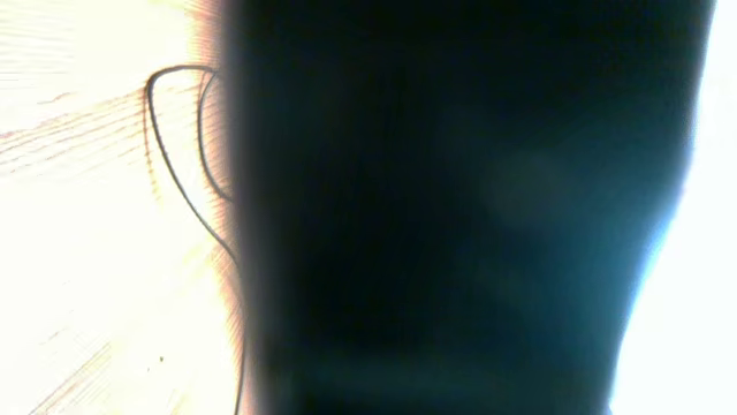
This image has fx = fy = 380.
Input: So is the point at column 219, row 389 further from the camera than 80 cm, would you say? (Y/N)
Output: N
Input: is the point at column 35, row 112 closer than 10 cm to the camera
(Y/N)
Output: N
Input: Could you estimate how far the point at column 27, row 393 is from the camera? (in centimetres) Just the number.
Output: 23.5
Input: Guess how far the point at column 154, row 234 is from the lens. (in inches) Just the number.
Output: 14.1
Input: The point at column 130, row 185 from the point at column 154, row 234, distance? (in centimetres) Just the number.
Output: 5.2
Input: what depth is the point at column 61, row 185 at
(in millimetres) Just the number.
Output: 272
